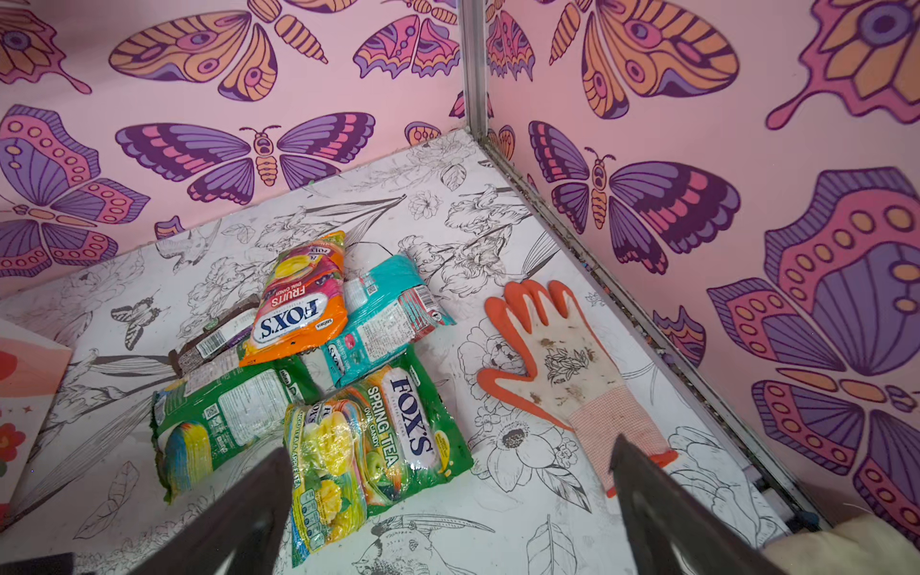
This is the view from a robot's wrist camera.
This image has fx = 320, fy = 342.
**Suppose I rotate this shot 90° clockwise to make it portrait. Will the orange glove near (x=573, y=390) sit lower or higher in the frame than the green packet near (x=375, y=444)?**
lower

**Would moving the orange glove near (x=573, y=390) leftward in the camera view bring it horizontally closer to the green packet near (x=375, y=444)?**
yes

